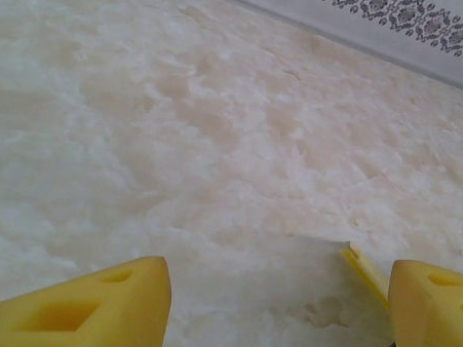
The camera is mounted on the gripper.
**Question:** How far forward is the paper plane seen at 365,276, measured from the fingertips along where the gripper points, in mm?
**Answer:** 227 mm

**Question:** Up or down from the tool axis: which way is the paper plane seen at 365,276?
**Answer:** down

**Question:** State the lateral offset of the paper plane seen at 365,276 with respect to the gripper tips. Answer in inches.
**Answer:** right by 3 in

